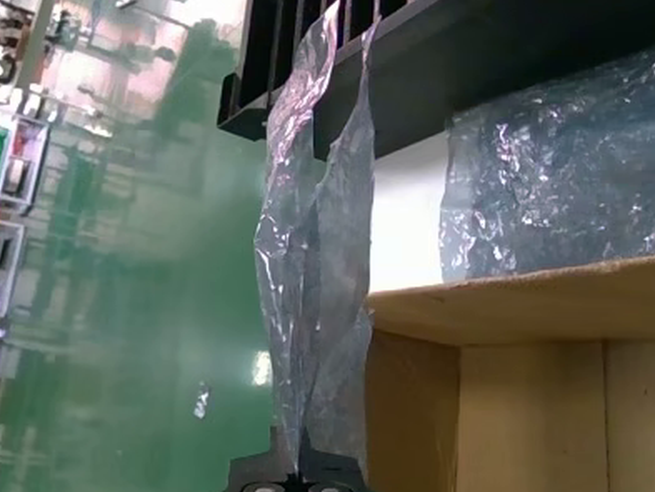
> Depth ordering question: pixel x=615, y=361 in front of pixel x=145, y=49 relative to the camera? Reply YES or NO.
YES
> Report the depth value at pixel x=552, y=90.
Around 0.498 metres.
> Looking at this photo, what's the depth of pixel x=154, y=424?
2.987 metres from the camera.
> What's the camera depth reading for pixel x=545, y=369?
Roughly 0.477 metres.
